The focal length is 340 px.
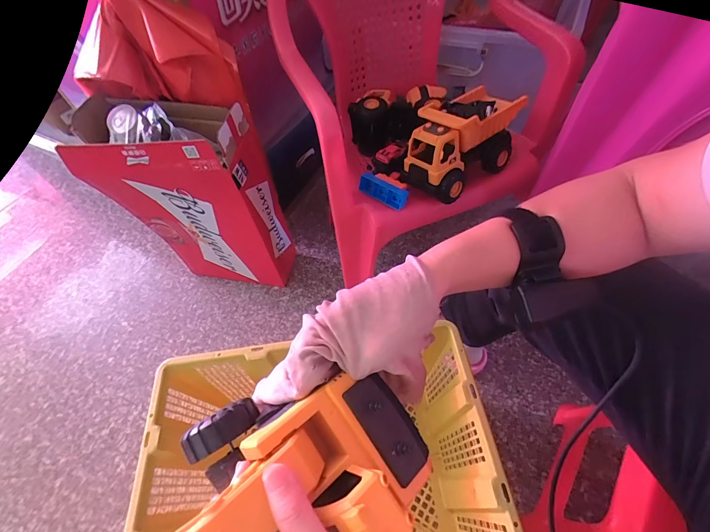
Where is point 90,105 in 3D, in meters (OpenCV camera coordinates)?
(-0.467, -0.284, 0.592)

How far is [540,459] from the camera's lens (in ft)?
2.17

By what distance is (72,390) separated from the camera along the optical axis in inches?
30.86

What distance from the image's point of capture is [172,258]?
98.4cm

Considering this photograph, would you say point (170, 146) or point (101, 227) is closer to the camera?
point (170, 146)

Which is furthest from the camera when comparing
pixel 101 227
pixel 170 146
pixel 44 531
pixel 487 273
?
pixel 101 227

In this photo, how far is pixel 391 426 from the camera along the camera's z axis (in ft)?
0.81

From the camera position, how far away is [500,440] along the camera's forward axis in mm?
690

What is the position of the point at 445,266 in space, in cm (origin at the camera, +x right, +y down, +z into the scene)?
(7.1, 0.0, 26.2)

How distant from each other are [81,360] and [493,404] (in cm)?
98.0

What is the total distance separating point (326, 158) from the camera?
515 mm

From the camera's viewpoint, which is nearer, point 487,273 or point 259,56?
point 487,273

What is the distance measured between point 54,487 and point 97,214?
0.78 metres

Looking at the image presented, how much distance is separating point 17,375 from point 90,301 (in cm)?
22.0

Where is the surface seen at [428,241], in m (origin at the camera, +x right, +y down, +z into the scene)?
(0.217, -0.071, 0.995)

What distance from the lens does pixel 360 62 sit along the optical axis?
28.13 inches

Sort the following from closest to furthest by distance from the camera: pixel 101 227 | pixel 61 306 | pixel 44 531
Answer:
pixel 44 531
pixel 61 306
pixel 101 227

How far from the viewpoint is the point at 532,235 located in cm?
27.2

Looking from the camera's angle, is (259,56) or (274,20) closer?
(274,20)

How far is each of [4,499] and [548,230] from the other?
42.14 inches

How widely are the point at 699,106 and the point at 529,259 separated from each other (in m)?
0.35

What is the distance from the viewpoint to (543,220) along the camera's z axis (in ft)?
0.91

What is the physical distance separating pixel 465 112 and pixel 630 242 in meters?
0.37
